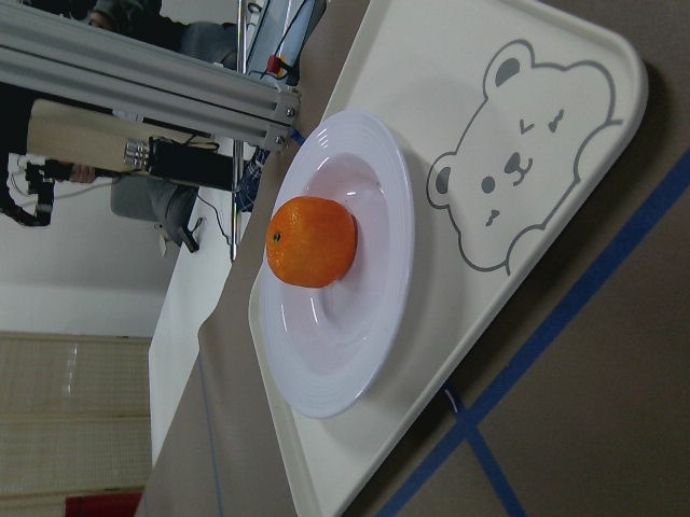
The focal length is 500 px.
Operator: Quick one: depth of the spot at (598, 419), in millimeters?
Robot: It's roughly 205 millimeters from the lens.
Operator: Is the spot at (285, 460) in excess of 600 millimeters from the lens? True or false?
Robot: False
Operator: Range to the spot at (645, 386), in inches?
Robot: The depth is 7.5 inches.
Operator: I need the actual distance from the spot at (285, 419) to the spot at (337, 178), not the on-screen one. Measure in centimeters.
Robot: Looks like 22.2 centimeters.
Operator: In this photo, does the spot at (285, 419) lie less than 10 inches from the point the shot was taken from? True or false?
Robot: False
